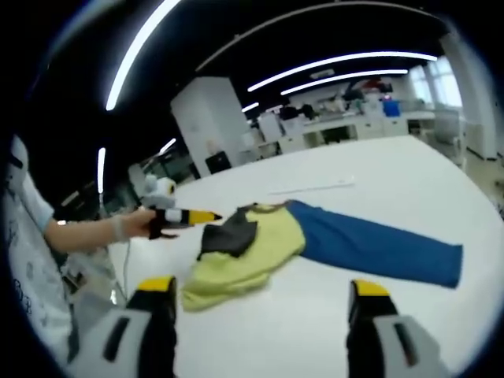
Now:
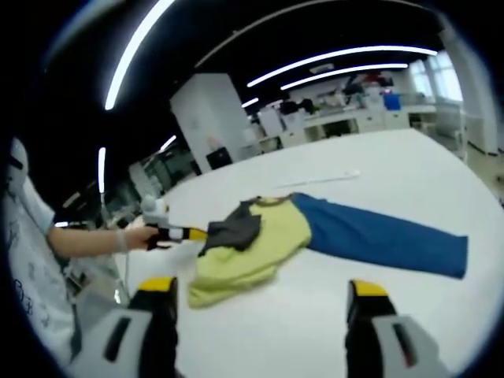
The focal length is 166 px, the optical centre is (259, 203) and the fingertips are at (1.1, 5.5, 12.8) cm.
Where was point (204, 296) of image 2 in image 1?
[198, 300]
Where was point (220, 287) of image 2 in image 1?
[214, 292]
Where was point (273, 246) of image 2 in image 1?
[268, 252]
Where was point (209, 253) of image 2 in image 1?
[205, 258]
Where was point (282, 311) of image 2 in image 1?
[274, 316]
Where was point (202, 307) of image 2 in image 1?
[197, 311]
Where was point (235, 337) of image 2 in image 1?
[228, 340]
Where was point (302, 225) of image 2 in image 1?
[297, 233]
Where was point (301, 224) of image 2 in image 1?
[295, 232]
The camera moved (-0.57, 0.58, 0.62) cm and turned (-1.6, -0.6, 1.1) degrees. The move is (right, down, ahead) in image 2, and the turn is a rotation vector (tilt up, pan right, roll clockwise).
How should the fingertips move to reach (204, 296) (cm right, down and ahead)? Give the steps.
In image 1: (198, 300)
Lens distortion: too large to triangulate
Depth ≈ 25.4 cm
Right of the camera ≈ -10.1 cm
Down from the camera ≈ 16.9 cm
From the fingertips = (right, down, depth) - fingertips = (-10.1, 16.9, 25.4) - (1.1, 5.5, 12.8) = (-11.2, 11.4, 12.6) cm
If I closed now, would that point be between the fingertips? no
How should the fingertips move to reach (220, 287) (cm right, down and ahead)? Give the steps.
In image 1: (214, 292)
Lens distortion: too large to triangulate
Depth ≈ 25.7 cm
Right of the camera ≈ -6.9 cm
Down from the camera ≈ 14.7 cm
From the fingertips = (right, down, depth) - fingertips = (-6.9, 14.7, 25.7) - (1.1, 5.5, 12.8) = (-8.0, 9.2, 12.9) cm
If I closed now, would that point be between the fingertips? no
